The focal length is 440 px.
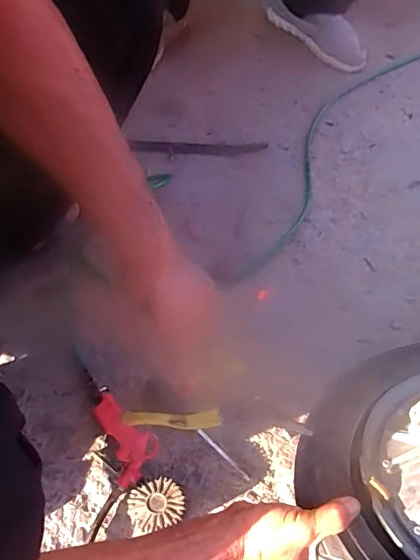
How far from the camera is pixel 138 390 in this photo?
0.602 metres

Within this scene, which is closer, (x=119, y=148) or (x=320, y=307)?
(x=119, y=148)

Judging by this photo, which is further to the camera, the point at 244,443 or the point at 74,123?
the point at 244,443

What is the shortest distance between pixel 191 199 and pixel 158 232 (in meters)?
0.478

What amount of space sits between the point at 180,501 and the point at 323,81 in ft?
3.095

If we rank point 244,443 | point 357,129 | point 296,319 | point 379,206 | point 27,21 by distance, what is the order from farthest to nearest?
point 357,129 → point 379,206 → point 296,319 → point 244,443 → point 27,21

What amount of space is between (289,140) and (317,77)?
0.737 feet

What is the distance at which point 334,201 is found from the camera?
2.886ft

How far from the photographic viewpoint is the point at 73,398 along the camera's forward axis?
60.0cm

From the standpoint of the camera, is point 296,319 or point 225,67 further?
point 225,67

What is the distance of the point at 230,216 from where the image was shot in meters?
0.846

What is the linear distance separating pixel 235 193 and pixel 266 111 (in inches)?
9.30

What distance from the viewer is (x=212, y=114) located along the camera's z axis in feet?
3.281

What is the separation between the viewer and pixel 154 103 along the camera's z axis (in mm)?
1023

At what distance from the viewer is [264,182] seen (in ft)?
2.951

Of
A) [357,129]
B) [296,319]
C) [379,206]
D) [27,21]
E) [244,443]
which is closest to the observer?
[27,21]

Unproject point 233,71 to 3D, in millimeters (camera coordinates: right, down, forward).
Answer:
(49, -406, 1067)

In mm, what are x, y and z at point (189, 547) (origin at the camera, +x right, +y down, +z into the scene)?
(-18, 234, 338)

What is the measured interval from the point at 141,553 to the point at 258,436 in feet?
0.950

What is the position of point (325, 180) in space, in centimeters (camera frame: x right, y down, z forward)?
(21.9, -16.6, 91.2)

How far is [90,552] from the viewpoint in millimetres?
328

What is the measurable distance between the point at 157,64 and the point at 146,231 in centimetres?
78.2

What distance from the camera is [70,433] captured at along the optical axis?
57.3cm
